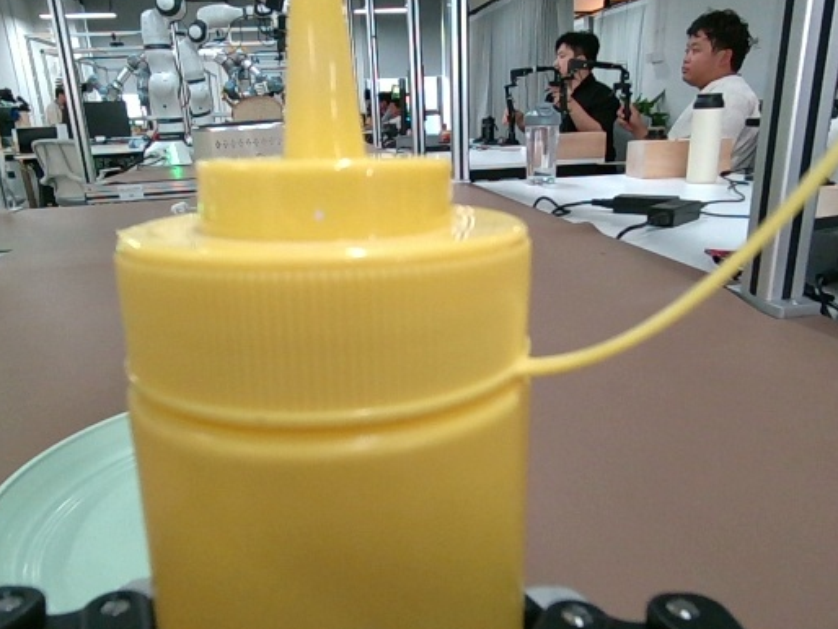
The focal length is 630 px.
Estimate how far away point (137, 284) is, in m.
0.081
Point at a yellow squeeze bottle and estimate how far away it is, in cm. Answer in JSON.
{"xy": [326, 346], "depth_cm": 7.7}
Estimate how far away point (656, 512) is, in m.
0.297
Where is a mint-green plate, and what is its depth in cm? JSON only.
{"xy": [59, 530], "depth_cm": 28.8}
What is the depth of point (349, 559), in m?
0.081
